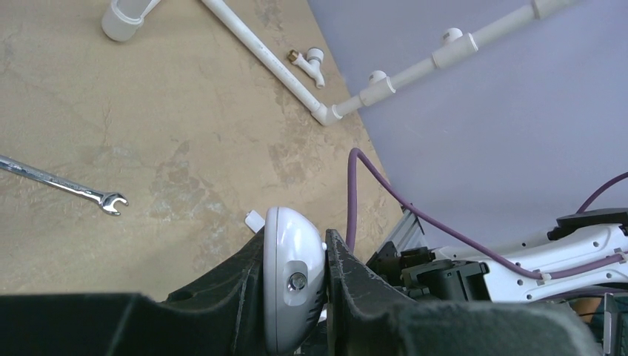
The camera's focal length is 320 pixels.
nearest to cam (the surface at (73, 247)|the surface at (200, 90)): surface at (73, 247)
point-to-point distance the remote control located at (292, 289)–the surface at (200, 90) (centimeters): 45
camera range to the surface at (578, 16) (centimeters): 63
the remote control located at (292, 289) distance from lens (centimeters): 9
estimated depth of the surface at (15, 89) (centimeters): 31
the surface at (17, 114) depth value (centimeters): 30
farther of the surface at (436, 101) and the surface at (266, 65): surface at (436, 101)
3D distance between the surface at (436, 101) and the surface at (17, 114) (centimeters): 79
